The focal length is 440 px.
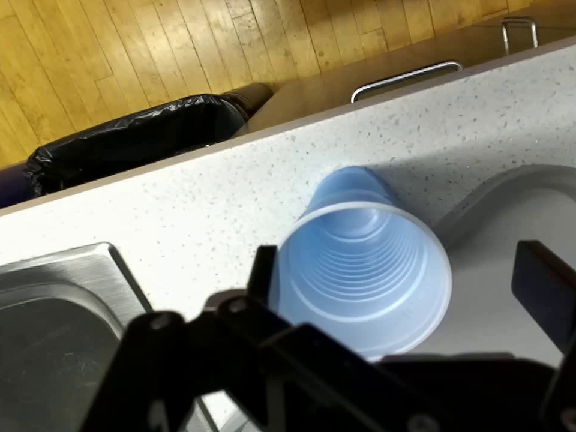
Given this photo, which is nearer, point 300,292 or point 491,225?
point 300,292

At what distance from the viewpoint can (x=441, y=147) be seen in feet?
0.983

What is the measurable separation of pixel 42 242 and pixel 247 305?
32.1 cm

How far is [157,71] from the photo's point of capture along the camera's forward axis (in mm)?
1185

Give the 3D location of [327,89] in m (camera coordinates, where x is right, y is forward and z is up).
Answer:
(0.068, 0.751, 0.218)

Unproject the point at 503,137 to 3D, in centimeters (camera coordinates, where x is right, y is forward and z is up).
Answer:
(14.8, 29.2, 5.4)

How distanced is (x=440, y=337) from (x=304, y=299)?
6.26 inches

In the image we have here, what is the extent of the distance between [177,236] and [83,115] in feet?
3.506

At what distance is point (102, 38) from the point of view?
45.95 inches

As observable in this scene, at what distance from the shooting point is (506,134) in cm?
29.1

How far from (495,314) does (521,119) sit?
0.155m

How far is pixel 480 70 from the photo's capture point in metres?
0.283

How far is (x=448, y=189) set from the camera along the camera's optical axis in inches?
12.26

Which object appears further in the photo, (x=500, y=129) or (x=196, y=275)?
(x=196, y=275)

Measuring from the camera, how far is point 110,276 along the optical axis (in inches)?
14.81

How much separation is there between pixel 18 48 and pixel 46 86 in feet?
0.362

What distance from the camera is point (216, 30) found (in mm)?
1124

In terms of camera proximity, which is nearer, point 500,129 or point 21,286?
point 500,129

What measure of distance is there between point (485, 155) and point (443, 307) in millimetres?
137

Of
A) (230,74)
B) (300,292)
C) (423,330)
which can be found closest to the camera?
(423,330)

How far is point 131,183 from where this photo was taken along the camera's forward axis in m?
0.341

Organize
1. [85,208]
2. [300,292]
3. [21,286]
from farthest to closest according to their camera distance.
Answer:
[21,286], [85,208], [300,292]

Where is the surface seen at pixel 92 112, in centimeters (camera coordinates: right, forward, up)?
(-54.3, 125.4, 28.9)
